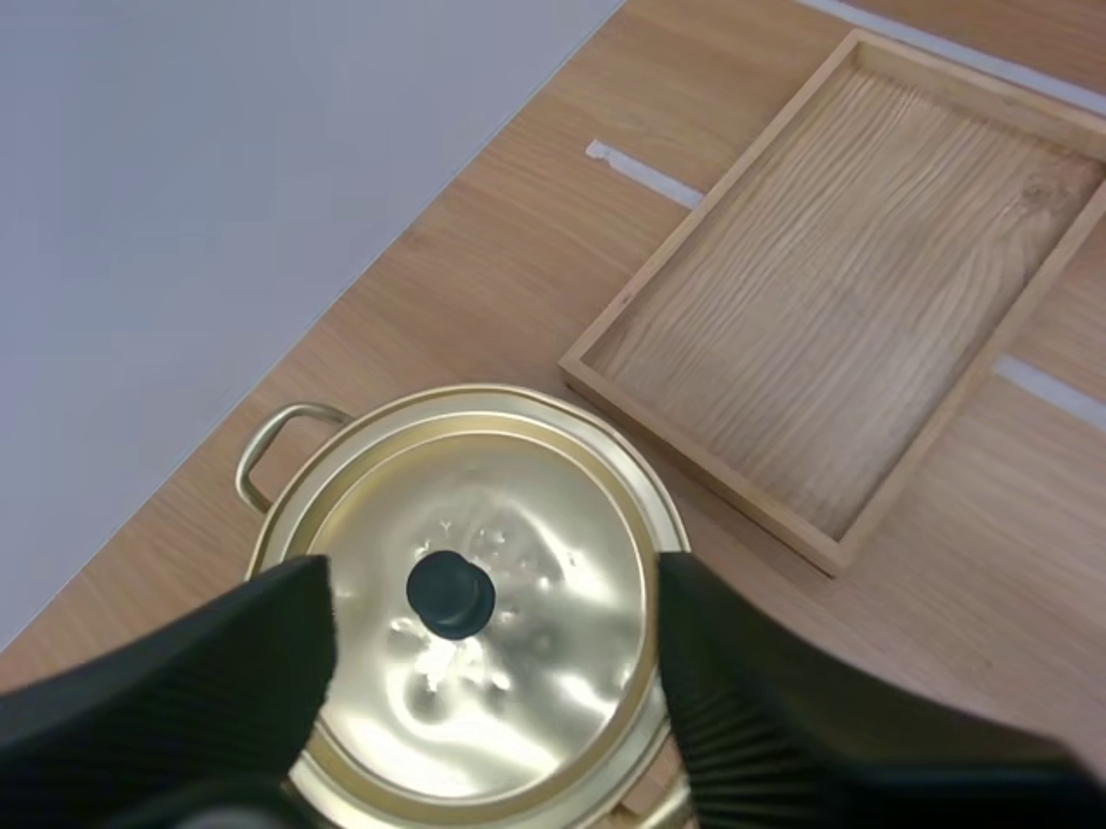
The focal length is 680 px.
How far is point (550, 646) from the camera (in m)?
0.234
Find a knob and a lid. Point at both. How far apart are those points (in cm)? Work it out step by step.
Knob: at (451, 593), depth ≈ 22.1 cm
Lid: at (521, 693), depth ≈ 23.0 cm
Gap in the image plane ≈ 4.3 cm
Depth gap = 23.0 − 22.1 = 0.9 cm
Total distance = √(gap in the image plane² + depth gap²) = √(4.3² + 0.9²) = 4.4 cm
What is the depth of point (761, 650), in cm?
7.7
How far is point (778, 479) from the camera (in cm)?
30.7
